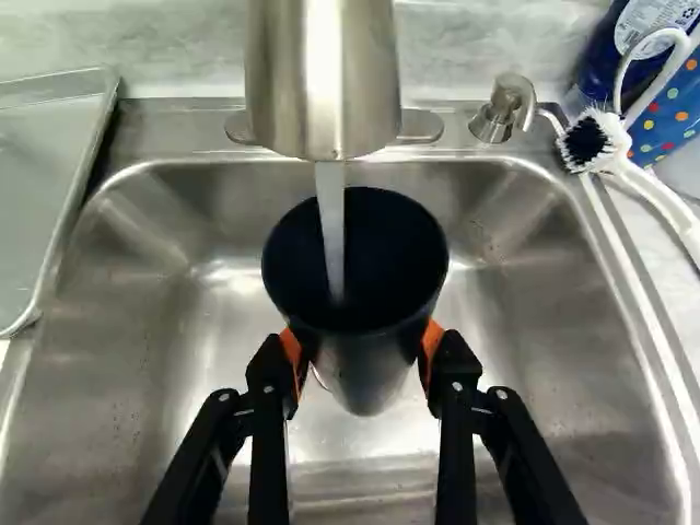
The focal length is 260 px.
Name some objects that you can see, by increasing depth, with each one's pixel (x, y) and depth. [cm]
- stainless steel faucet: [322, 80], 7.2 cm
- white dish brush: [597, 141], 27.4 cm
- stainless steel faucet: [513, 101], 28.6 cm
- stainless steel sink: [161, 303], 34.5 cm

